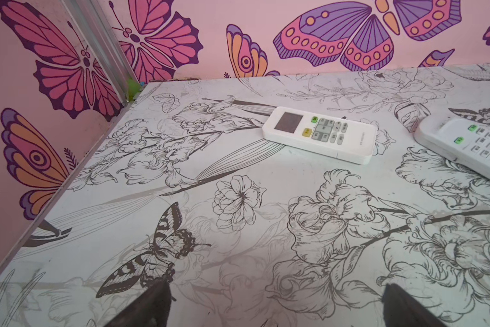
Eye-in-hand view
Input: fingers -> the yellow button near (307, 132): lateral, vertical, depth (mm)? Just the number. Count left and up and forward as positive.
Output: [-42, +12, +188]
